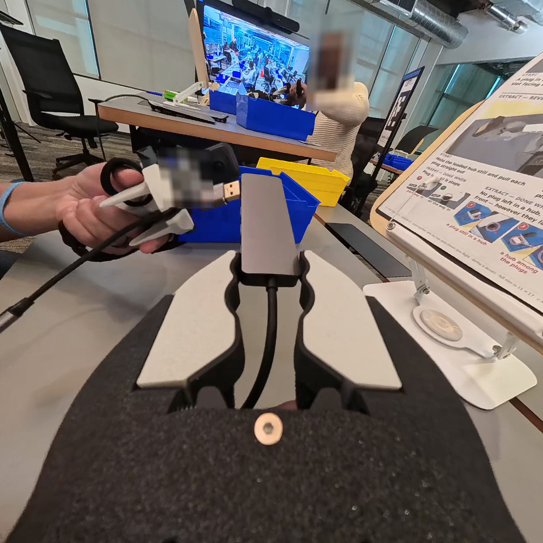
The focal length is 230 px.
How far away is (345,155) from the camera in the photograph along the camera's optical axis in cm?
134.6

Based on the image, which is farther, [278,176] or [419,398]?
[278,176]

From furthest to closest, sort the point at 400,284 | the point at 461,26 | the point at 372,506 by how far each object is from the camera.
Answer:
the point at 461,26 > the point at 400,284 > the point at 372,506

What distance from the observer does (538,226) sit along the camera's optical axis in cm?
23.0

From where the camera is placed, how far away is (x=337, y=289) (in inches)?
3.78

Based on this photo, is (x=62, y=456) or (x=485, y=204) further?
(x=485, y=204)

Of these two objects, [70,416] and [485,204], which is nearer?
[70,416]

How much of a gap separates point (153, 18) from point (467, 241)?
5.36 metres

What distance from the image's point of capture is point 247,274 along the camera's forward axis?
0.12 meters

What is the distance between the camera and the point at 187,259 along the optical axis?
38.6 centimetres

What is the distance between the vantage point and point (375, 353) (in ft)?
0.23

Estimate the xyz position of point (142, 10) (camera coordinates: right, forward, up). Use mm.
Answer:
(-1918, 3378, 3868)

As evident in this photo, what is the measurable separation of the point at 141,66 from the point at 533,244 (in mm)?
5379

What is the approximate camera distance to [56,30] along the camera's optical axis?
3277 mm

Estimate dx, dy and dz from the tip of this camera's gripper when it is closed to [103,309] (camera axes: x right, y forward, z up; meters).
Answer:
(-0.201, 0.129, -0.056)

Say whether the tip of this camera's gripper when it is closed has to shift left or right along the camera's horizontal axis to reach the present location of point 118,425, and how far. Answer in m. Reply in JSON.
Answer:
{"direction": "left", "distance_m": 0.035}

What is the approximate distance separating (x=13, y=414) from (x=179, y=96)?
1294 mm

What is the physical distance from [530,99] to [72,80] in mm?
3301

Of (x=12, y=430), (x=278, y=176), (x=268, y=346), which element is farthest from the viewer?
(x=278, y=176)

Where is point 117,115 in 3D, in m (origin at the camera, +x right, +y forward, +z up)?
(-0.406, 0.601, 0.411)

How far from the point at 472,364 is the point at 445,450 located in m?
0.38

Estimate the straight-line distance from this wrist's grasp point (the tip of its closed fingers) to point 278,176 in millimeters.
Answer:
524

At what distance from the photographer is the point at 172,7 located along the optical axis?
135.54 inches

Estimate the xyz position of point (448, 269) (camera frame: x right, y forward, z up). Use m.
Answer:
(0.197, 0.254, 0.002)

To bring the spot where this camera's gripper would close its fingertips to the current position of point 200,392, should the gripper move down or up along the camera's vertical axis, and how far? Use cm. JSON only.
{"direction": "down", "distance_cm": 4.1}

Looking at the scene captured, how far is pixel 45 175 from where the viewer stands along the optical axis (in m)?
2.19

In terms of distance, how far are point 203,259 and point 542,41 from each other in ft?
20.42
